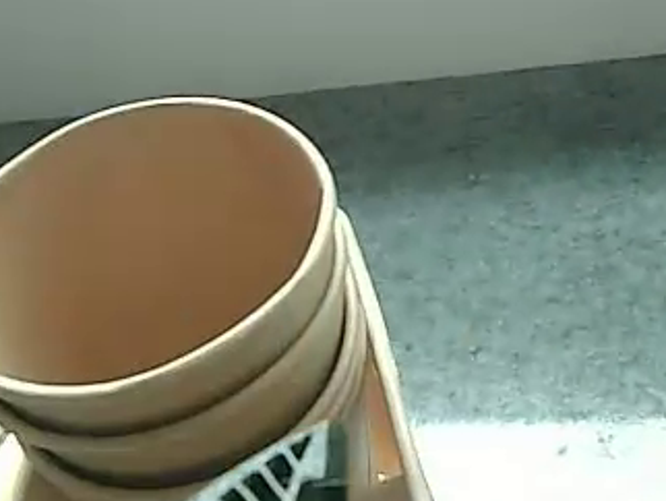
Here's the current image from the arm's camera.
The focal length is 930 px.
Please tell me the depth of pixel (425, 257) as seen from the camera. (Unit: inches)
16.7

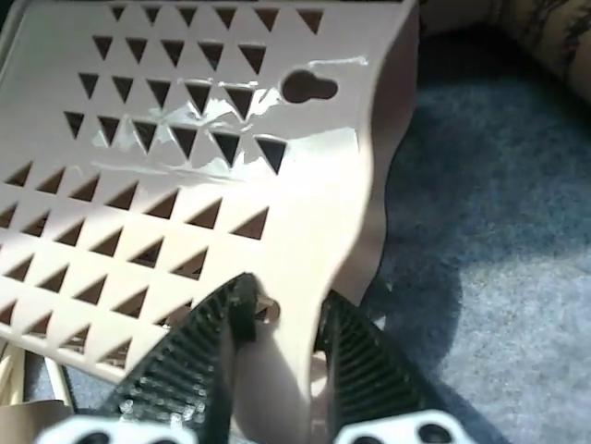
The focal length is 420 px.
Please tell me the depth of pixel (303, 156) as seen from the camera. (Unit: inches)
5.3

